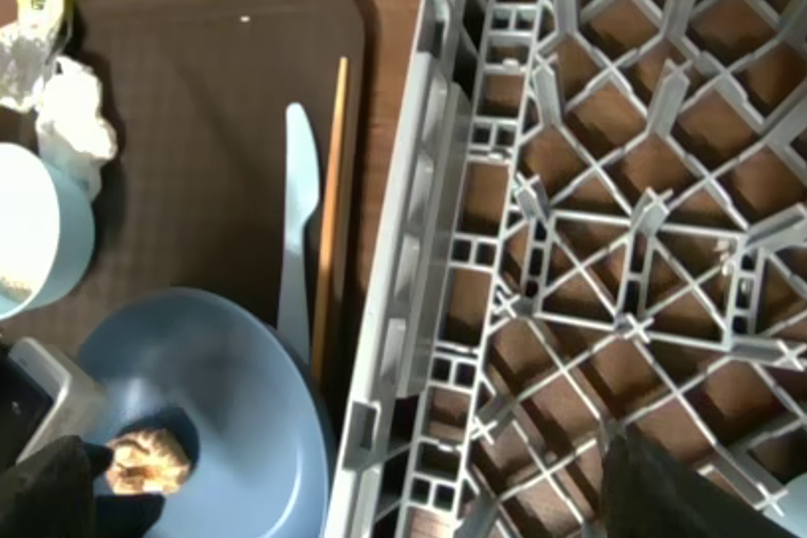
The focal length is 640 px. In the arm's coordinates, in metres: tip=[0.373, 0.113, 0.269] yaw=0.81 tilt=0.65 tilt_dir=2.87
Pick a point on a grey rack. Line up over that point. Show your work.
Grey rack: pixel (691, 275)
Where the gripper would land: (524, 385)
Error right in the image ≈ 0.083 m
Error up in the image ≈ 0.055 m
Image right, in the arm's axes = (cos(yaw), sin(yaw)) = (cos(0.81), sin(0.81)) = (0.689, 0.724)
Image up, in the arm's axes = (-sin(yaw), cos(yaw)) = (-0.724, 0.689)
Move = error right × image right + error up × image up = 0.083 × (0.689, 0.724) + 0.055 × (-0.724, 0.689) = (0.017, 0.098) m
Target = tip + move = (0.373, 0.113) + (0.017, 0.098) = (0.390, 0.211) m
Length of the move = √(0.017² + 0.098²) = 0.099 m
Lined up before the move (within 0.02 m)? 0.099 ≥ 0.02, so no
